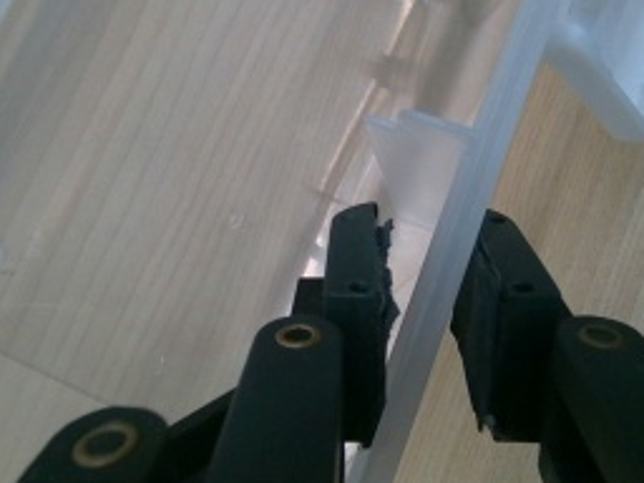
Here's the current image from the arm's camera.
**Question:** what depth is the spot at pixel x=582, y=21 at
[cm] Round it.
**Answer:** Approx. 8 cm

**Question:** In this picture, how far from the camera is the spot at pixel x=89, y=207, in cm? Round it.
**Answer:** Approx. 20 cm

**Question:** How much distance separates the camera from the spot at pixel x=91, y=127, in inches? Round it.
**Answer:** Approx. 8 in

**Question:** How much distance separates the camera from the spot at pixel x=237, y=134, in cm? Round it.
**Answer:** Approx. 20 cm

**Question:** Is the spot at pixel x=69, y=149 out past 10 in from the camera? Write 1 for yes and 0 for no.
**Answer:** 0

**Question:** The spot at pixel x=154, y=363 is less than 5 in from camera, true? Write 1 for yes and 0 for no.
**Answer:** 0

